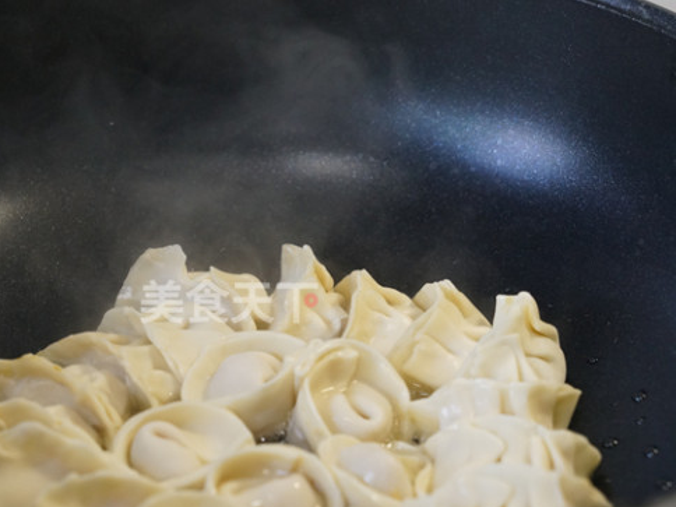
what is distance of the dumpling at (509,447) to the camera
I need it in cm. About 56.9cm.
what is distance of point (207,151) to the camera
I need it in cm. About 75.1cm.
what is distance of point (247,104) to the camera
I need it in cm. About 76.0cm.
